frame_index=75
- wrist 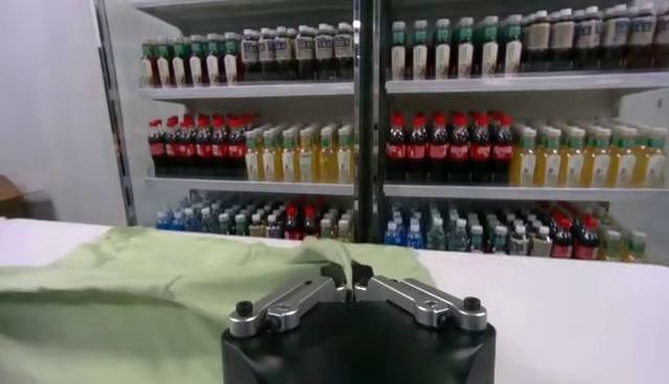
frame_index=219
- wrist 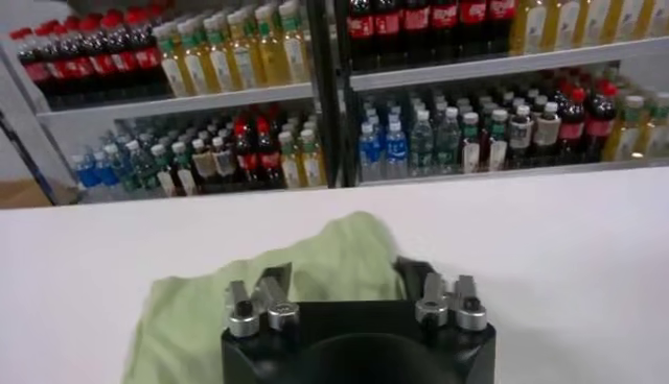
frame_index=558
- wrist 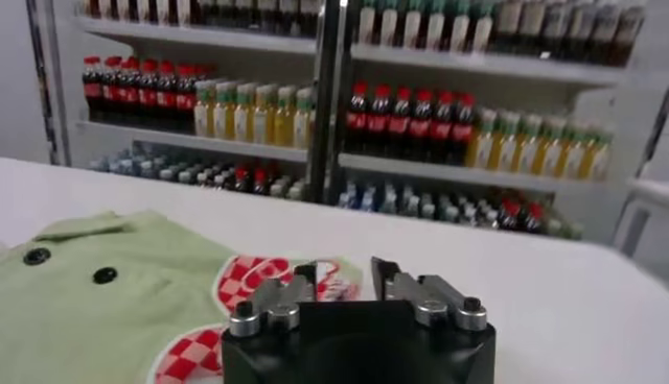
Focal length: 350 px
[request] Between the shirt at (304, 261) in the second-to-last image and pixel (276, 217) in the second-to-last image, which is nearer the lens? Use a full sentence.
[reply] Looking at pixel (276, 217) in the second-to-last image and the shirt at (304, 261) in the second-to-last image, what sits nearer the lens is the shirt at (304, 261) in the second-to-last image.
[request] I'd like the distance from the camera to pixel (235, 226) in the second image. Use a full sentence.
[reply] The camera depth at pixel (235, 226) in the second image is 29 cm.
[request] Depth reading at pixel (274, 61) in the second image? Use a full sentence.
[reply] The distance from the camera to pixel (274, 61) in the second image is 96 cm.
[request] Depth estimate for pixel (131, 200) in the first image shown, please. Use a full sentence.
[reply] Measured from the camera, pixel (131, 200) in the first image shown is 141 cm away.
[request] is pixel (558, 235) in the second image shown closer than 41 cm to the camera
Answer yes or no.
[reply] yes
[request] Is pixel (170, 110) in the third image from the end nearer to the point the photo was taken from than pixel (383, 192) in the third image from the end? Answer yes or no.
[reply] no
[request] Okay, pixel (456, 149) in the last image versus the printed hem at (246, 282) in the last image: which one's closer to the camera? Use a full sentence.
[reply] Out of pixel (456, 149) in the last image and the printed hem at (246, 282) in the last image, closest to the camera is the printed hem at (246, 282) in the last image.
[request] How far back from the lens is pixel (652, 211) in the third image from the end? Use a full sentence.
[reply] In camera coordinates, pixel (652, 211) in the third image from the end has a depth of 118 cm.
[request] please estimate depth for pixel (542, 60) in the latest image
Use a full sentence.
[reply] Relative to the camera, pixel (542, 60) in the latest image sits at a depth of 107 cm.
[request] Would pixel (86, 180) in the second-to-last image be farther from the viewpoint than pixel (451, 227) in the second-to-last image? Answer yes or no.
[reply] yes
